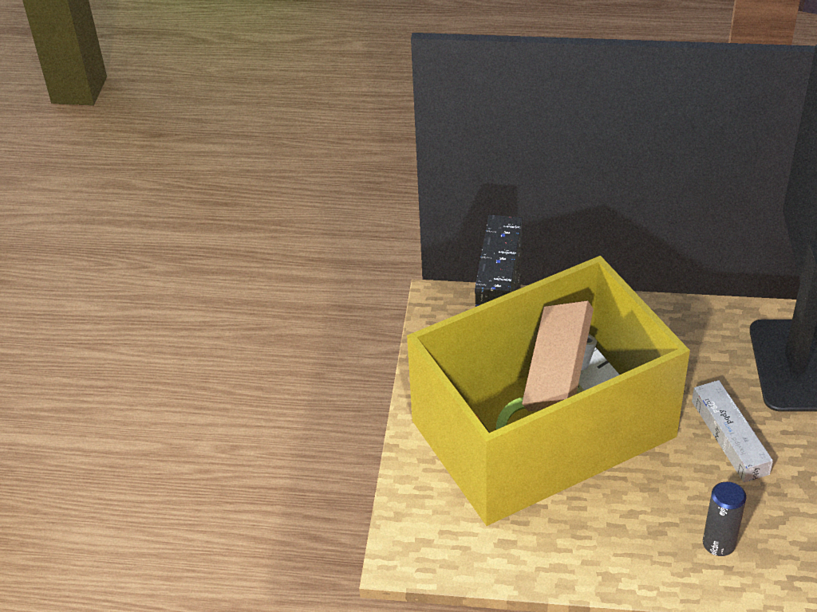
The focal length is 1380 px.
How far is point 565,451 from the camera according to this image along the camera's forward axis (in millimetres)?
2233

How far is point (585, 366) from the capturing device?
7.728 feet

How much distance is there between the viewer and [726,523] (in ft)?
7.000

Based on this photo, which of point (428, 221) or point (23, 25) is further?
point (23, 25)

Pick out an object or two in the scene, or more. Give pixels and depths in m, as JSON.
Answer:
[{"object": "box", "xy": [558, 355], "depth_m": 2.267}]

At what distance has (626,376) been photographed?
2187 mm

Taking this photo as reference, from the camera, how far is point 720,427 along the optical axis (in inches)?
92.06

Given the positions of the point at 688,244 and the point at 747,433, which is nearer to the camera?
the point at 747,433

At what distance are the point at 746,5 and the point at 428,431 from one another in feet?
5.030

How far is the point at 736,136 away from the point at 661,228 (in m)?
0.269

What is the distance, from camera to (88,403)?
3715mm

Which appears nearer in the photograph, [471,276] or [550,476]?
[550,476]

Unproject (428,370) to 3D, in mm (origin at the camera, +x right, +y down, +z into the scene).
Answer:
(33, 106, 2235)

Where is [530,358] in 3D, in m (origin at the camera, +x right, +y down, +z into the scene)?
(0.219, 0.093, 2.458)

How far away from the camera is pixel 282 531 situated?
3391 mm

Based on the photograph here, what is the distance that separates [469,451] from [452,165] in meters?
0.750

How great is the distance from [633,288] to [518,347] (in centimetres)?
59.1

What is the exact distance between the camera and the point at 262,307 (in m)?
3.948
